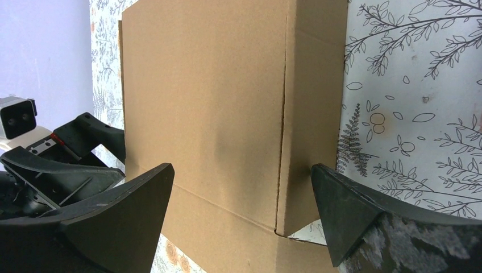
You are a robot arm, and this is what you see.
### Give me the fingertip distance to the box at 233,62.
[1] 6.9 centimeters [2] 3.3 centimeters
[1]

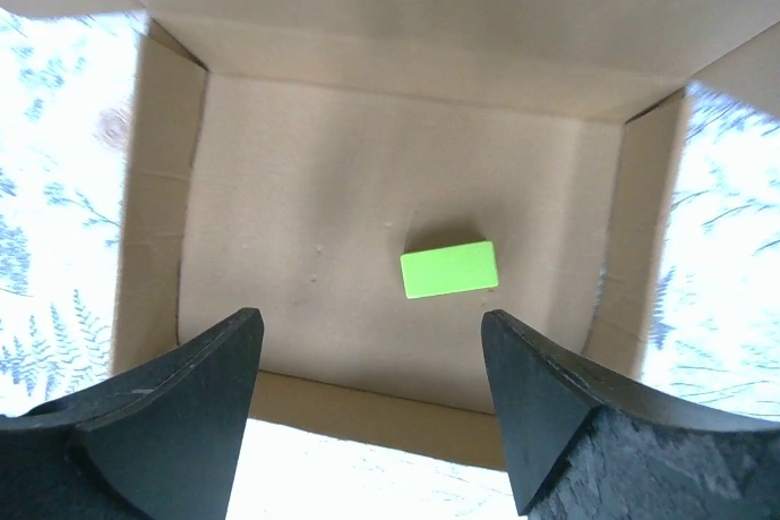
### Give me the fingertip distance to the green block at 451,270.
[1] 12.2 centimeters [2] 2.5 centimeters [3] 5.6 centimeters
[1]

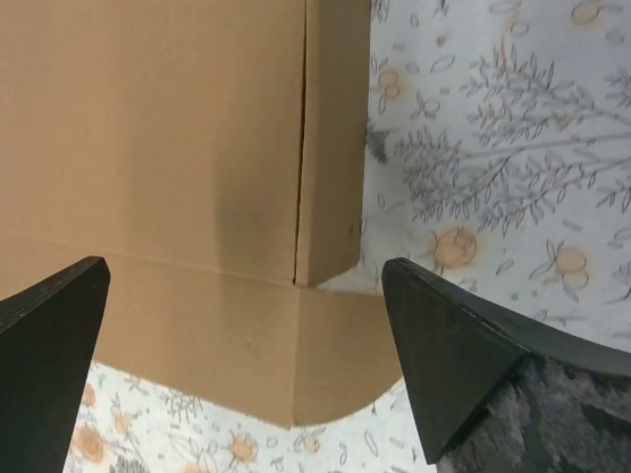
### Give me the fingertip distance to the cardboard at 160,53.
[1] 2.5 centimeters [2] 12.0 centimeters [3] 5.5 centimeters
[2]

